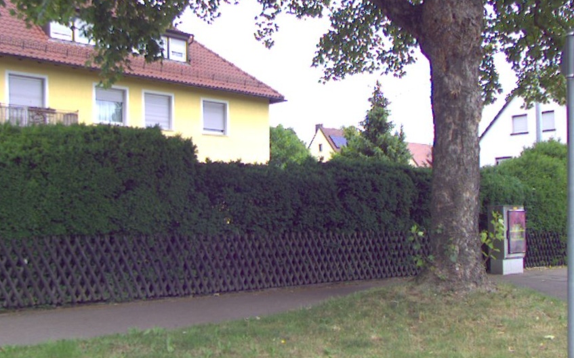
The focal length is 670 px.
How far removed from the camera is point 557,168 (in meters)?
17.3

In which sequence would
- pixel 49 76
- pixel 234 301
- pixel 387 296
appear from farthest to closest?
pixel 49 76 > pixel 234 301 > pixel 387 296

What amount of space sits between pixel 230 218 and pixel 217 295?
1.41 m

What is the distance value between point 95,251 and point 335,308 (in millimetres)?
3374

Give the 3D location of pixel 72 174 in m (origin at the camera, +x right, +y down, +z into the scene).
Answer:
(-2.91, -0.05, 8.93)

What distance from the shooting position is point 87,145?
9.19m

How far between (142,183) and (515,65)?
8.66 metres

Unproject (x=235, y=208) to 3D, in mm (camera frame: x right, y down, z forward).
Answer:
(-837, 465, 10739)

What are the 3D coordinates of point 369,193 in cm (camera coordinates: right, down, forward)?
(154, 26, 1285)

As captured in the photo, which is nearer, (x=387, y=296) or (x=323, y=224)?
(x=387, y=296)

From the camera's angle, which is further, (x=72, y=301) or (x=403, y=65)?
(x=403, y=65)

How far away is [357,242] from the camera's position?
41.5 feet

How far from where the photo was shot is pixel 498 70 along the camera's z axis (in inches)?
550

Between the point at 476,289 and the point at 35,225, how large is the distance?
18.9 feet

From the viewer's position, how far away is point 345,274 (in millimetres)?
12272

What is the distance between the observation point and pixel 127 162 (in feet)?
31.2

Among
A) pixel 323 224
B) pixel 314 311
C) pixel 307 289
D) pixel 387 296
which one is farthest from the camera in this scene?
pixel 323 224

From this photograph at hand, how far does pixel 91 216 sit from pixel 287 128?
182 ft

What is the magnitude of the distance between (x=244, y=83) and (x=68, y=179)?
2154 centimetres

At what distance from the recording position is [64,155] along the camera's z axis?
29.3ft

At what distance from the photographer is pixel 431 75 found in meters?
9.83

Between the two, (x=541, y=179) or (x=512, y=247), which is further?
(x=541, y=179)

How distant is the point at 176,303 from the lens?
30.2 ft
